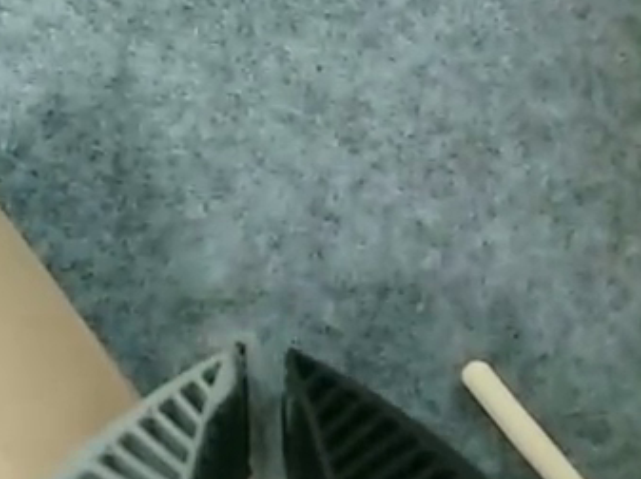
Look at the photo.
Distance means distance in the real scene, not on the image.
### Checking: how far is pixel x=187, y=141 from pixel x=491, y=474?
They're about 8.6 centimetres apart.

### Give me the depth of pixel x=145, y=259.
Estimated at 16.3 centimetres.

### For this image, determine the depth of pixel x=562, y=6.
Looks like 17.2 centimetres.

